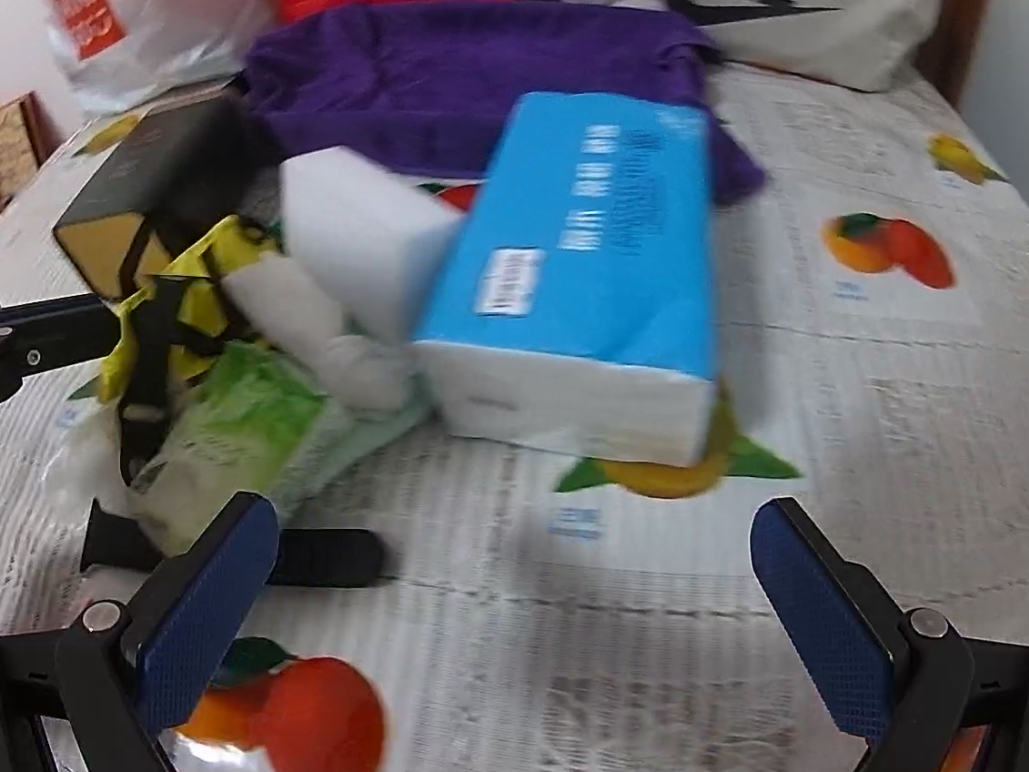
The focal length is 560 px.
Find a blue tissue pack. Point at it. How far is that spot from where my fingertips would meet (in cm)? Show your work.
Where the fingertips would meet: pixel (518, 492), depth ≈ 12.9 cm
Blue tissue pack: pixel (565, 332), depth ≈ 15.6 cm
Forward = object depth - fingertip depth = 15.6 - 12.9 = 2.7 cm
Right of the fingertips ≈ 1.3 cm
Down from the fingertips ≈ -3.8 cm
Distance = √(forward² + right² + down²) = √(2.7² + 1.3² + (-3.8)²) = 4.8 cm
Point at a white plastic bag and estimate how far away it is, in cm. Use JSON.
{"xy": [150, 4], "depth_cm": 34.7}
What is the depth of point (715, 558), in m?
0.163
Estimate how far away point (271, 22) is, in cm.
45.6
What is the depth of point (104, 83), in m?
0.413
